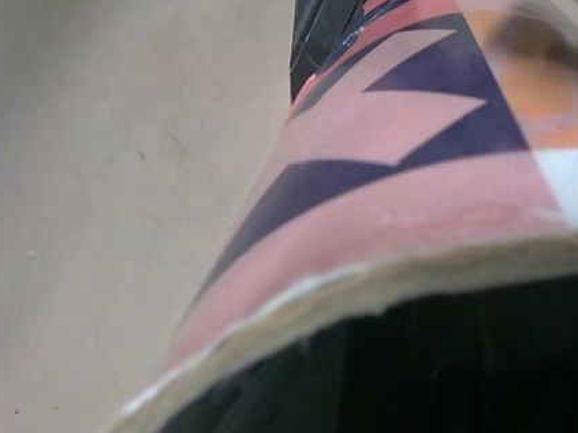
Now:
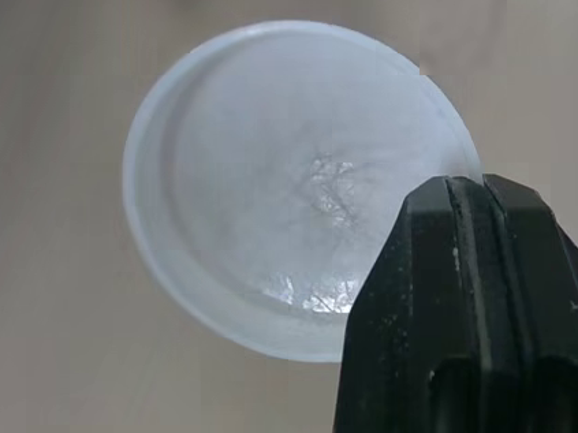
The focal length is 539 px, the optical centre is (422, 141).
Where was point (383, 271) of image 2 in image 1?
on the gripper
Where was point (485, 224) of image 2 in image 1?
on the gripper
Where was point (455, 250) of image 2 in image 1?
on the gripper
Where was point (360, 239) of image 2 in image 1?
out of view
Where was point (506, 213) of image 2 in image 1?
on the gripper
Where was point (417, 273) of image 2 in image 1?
on the gripper
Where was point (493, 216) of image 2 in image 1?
on the gripper
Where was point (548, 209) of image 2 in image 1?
on the gripper
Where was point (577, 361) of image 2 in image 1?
on the gripper
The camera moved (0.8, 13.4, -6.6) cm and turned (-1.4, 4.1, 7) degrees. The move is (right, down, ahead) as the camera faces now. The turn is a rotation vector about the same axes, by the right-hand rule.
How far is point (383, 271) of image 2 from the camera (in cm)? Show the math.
In image 1: it moves with the camera, so can't triangulate
Estimated depth ~ 6.8 cm
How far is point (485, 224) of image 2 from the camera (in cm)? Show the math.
In image 1: it moves with the camera, so can't triangulate
Estimated depth ~ 7.6 cm
